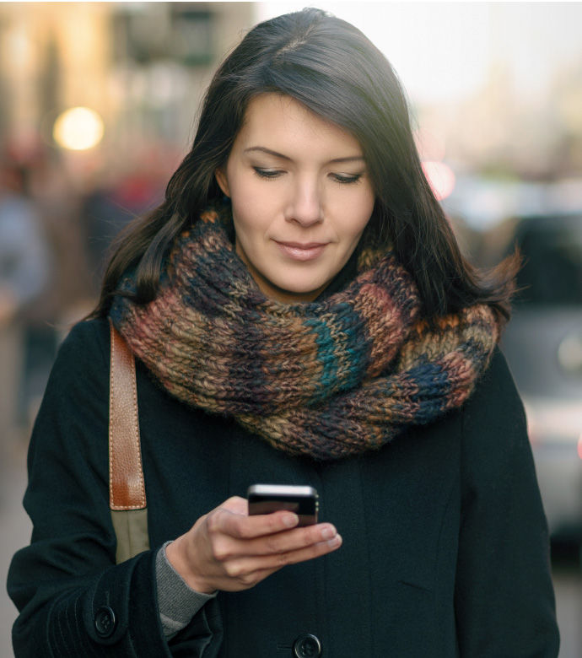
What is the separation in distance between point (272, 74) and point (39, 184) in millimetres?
7474

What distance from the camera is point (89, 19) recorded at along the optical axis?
24391mm

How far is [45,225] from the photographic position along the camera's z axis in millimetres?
9266

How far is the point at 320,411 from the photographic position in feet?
6.87

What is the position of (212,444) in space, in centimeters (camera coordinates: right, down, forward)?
(-17, 24, 209)

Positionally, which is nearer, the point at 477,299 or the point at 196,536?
the point at 196,536

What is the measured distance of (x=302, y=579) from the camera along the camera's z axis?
6.48 ft

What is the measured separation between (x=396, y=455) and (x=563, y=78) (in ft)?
169

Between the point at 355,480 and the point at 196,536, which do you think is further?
the point at 355,480

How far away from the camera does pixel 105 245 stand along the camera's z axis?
9.85 meters

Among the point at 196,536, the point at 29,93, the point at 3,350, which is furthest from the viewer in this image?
the point at 29,93

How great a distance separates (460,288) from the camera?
89.0 inches

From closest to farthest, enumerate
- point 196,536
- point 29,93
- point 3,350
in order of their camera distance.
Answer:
1. point 196,536
2. point 3,350
3. point 29,93

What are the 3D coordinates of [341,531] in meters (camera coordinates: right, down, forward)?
(0.10, 0.41, 2.01)

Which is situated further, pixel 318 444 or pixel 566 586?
pixel 566 586

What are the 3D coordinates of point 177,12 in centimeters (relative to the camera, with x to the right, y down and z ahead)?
(-317, -886, 2762)

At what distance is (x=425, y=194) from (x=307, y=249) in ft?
1.13

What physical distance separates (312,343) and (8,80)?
740 inches

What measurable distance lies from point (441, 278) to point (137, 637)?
1.01 metres

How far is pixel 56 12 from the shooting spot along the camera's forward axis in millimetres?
22188

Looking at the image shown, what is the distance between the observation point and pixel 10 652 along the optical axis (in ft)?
14.4

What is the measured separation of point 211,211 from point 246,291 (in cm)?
26

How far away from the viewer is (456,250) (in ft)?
7.50
